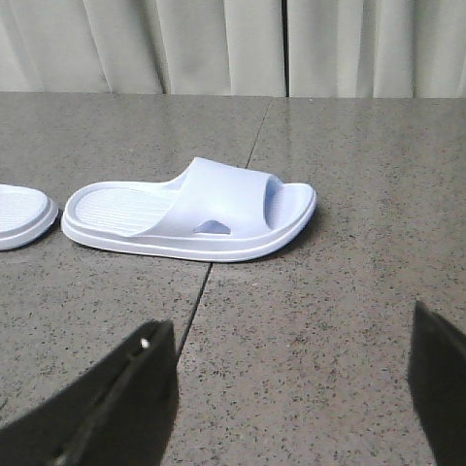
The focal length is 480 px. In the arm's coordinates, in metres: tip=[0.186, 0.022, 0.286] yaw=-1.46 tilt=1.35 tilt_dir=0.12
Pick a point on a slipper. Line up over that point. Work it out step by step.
Slipper: pixel (220, 213)
Spot straight below the gripper: below the picture
Offset right in the picture ≈ -0.066 m
Offset up in the picture ≈ 0.272 m
Picture right, in the arm's axes = (cos(yaw), sin(yaw)) = (cos(-1.46), sin(-1.46)) = (0.111, -0.994)
Picture up, in the arm's axes = (-sin(yaw), cos(yaw)) = (0.994, 0.111)
Move = offset right × picture right + offset up × picture up = -0.066 × (0.111, -0.994) + 0.272 × (0.994, 0.111) = (0.263, 0.096) m
Target = tip + move = (0.186, 0.022) + (0.263, 0.096) = (0.449, 0.118) m
Distance to move = √(0.263² + 0.096²) = 0.280 m
Lined up before the move (within 0.02 m)? 0.280 ≥ 0.02, so no
